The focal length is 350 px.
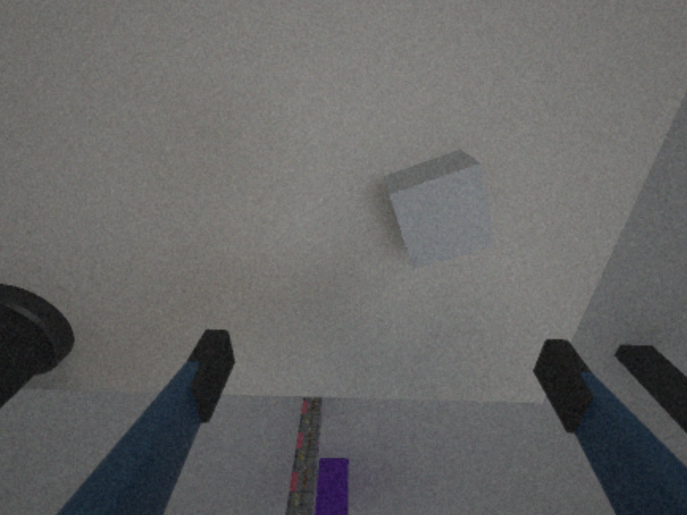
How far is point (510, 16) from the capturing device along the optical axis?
0.679ft

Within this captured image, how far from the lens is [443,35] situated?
0.213 m

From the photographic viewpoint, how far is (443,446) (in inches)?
73.55

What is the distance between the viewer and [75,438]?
1.887m

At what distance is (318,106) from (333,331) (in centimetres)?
18.9

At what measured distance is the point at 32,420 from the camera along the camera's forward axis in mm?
1827

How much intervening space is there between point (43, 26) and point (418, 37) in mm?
222

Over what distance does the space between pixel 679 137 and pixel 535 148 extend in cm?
134.4

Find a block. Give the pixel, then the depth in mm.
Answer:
(441, 208), 216 mm

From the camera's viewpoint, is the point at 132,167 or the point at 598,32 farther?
the point at 132,167

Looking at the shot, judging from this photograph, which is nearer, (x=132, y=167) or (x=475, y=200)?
(x=475, y=200)

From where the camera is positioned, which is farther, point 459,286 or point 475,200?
point 459,286

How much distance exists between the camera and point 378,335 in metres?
0.320

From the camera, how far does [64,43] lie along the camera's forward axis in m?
0.223

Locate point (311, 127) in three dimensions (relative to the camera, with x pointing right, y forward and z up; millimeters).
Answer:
(-20, 239, 87)

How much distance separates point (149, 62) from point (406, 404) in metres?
1.788

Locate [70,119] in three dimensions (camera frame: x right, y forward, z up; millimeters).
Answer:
(-179, 242, 91)

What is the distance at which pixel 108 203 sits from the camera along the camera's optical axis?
10.58 inches
